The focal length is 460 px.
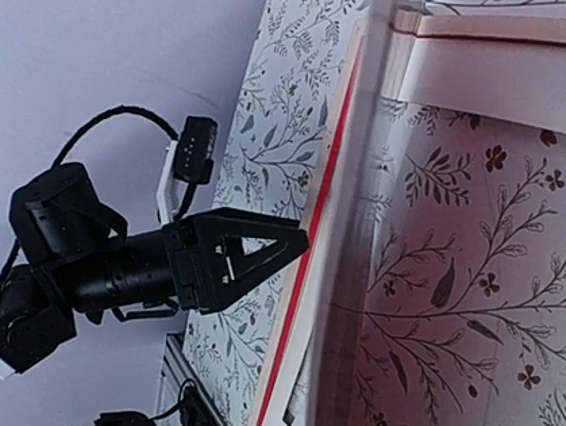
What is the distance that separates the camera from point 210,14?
23.46 inches

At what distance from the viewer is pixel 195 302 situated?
1.040 feet

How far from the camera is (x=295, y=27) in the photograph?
494mm

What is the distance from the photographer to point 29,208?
306mm

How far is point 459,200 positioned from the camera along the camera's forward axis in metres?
0.29

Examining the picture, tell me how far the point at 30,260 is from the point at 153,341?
42.6cm

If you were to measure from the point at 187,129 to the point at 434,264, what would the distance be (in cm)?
21.2

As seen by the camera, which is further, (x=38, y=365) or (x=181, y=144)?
(x=38, y=365)

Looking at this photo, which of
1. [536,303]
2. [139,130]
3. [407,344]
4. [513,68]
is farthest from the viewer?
[139,130]

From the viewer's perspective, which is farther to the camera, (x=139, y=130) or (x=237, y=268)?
(x=139, y=130)

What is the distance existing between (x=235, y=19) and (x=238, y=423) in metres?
0.53

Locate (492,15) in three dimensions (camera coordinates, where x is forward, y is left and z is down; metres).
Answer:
(0.275, -0.141, -0.138)

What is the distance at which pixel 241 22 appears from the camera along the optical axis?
2.036 ft

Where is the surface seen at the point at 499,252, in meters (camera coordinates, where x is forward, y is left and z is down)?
(0.258, -0.131, 0.023)

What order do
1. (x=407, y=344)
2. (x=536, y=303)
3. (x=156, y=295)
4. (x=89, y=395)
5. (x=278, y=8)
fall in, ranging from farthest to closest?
1. (x=89, y=395)
2. (x=278, y=8)
3. (x=156, y=295)
4. (x=407, y=344)
5. (x=536, y=303)

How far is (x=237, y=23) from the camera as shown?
0.62 m

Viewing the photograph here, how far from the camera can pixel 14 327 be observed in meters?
0.32

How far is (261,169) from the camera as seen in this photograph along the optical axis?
0.51 meters

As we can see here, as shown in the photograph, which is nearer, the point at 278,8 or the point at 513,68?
the point at 513,68

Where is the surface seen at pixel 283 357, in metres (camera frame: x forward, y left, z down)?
(0.425, 0.001, 0.137)

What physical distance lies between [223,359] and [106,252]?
0.26 metres

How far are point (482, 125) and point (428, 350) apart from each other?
156 mm
